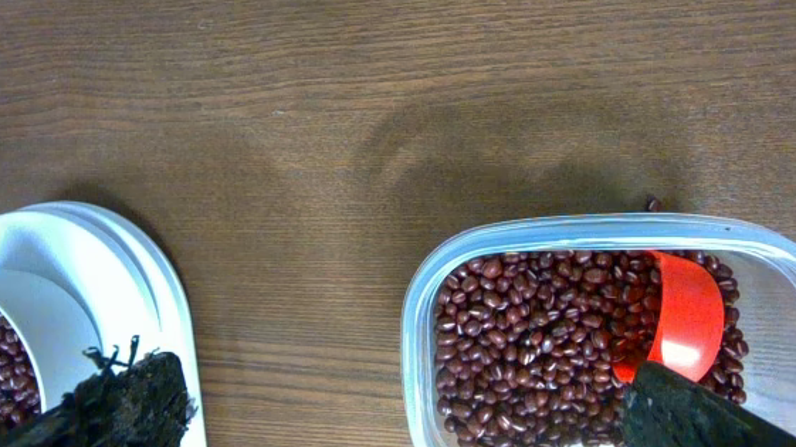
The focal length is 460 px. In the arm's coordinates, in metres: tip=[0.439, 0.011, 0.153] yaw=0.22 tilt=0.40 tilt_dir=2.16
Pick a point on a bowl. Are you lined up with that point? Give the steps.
Bowl: at (795, 324)
Going straight down, the gripper lands at: (448, 281)
Offset right in the picture ≈ 0.140 m
Offset up in the picture ≈ -0.015 m
Picture right, in the arm's axes = (cos(yaw), sin(yaw)) = (cos(0.22), sin(0.22)) = (0.976, 0.218)
Picture up, in the arm's axes = (-sin(yaw), cos(yaw)) = (-0.218, 0.976)
Move = offset right × picture right + offset up × picture up = 0.140 × (0.976, 0.218) + (-0.015) × (-0.218, 0.976) = (0.140, 0.016) m
Target = tip + move = (0.439, 0.011) + (0.140, 0.016) = (0.579, 0.027) m
Distance to move = √(0.140² + 0.016²) = 0.141 m
Lined up (within 0.02 m)? 0.141 ≥ 0.02, so no
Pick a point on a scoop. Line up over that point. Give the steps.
Scoop: at (691, 318)
Going straight down, the gripper lands at: (448, 281)
Offset right in the picture ≈ 0.094 m
Offset up in the picture ≈ -0.010 m
Picture right, in the arm's axes = (cos(yaw), sin(yaw)) = (cos(0.22), sin(0.22)) = (0.976, 0.218)
Picture up, in the arm's axes = (-sin(yaw), cos(yaw)) = (-0.218, 0.976)
Move = offset right × picture right + offset up × picture up = 0.094 × (0.976, 0.218) + (-0.010) × (-0.218, 0.976) = (0.094, 0.011) m
Target = tip + move = (0.439, 0.011) + (0.094, 0.011) = (0.533, 0.022) m
Distance to move = √(0.094² + 0.011²) = 0.095 m
Lined up before the move (within 0.02 m)? 0.095 ≥ 0.02, so no
